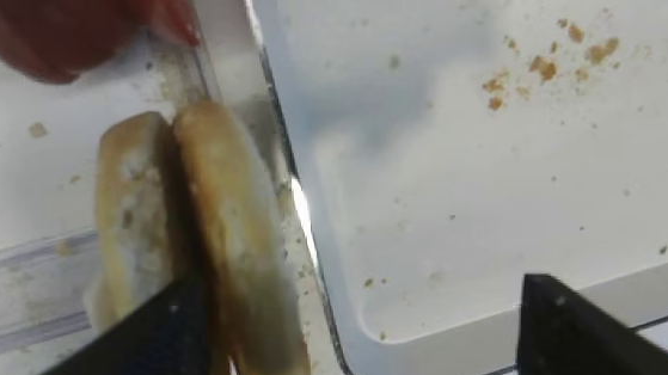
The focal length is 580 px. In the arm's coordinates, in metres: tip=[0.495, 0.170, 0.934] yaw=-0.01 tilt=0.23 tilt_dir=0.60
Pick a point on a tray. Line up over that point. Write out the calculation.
Tray: pixel (455, 355)
Spot straight below the gripper: (308, 192)
Offset right in the image: about 0.058 m
Offset up in the image: about -0.069 m
Image right, in the arm's axes = (cos(yaw), sin(yaw)) = (cos(-0.01), sin(-0.01)) = (1.000, -0.010)
Image up, in the arm's axes = (-sin(yaw), cos(yaw)) = (0.010, 1.000)
Move = offset right * image right + offset up * image up = 0.058 * (1.000, -0.010) + (-0.069) * (0.010, 1.000) = (0.057, -0.070) m
New position = tip + move = (0.495, 0.170) + (0.057, -0.070) = (0.552, 0.100) m
Distance to move = sqrt(0.057^2 + (-0.070)^2) = 0.090 m
Lined up to begin with (within 0.02 m)? 0.090 >= 0.02, so no
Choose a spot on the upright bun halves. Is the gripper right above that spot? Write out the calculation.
Upright bun halves: pixel (234, 259)
Spot straight below the gripper: (308, 192)
Offset right in the image: about -0.026 m
Offset up in the image: about 0.011 m, ignoring height (the point only appears below the landing spot because of the viewpoint)
Image right, in the arm's axes = (cos(yaw), sin(yaw)) = (cos(-0.01), sin(-0.01)) = (1.000, -0.010)
Image up, in the arm's axes = (-sin(yaw), cos(yaw)) = (0.010, 1.000)
Move = offset right * image right + offset up * image up = -0.026 * (1.000, -0.010) + 0.011 * (0.010, 1.000) = (-0.026, 0.011) m
New position = tip + move = (0.495, 0.170) + (-0.026, 0.011) = (0.469, 0.181) m
Distance to move = sqrt((-0.026)^2 + 0.011^2) = 0.028 m
Lined up (within 0.02 m)? 0.028 >= 0.02, so no
